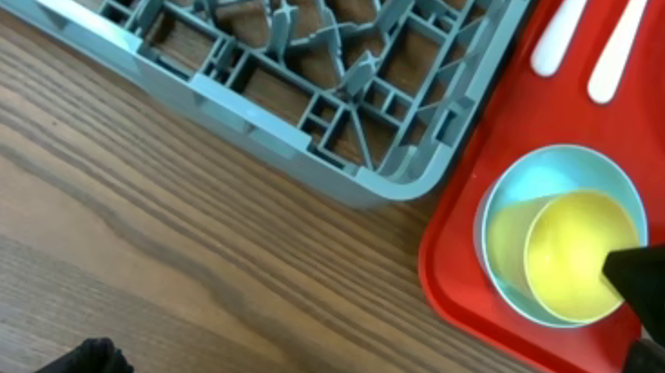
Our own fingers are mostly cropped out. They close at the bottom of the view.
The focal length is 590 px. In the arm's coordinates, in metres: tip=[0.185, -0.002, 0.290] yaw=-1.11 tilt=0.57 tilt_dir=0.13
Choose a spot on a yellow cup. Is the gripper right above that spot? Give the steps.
Yellow cup: pixel (553, 234)
Where the gripper would land: (278, 249)
Offset right in the image ≈ 0.151 m
Offset up in the image ≈ 0.014 m
Image right, in the arm's axes = (cos(yaw), sin(yaw)) = (cos(-1.11), sin(-1.11)) = (0.445, -0.896)
Image up, in the arm's axes = (-sin(yaw), cos(yaw)) = (0.896, 0.445)
Move = offset right × image right + offset up × image up = 0.151 × (0.445, -0.896) + 0.014 × (0.896, 0.445) = (0.080, -0.129) m
Goal = tip + move = (0.185, -0.002) + (0.080, -0.129) = (0.265, -0.131) m
Distance to move = √(0.080² + (-0.129)²) = 0.152 m
Lined up (within 0.02 m)? 0.152 ≥ 0.02, so no
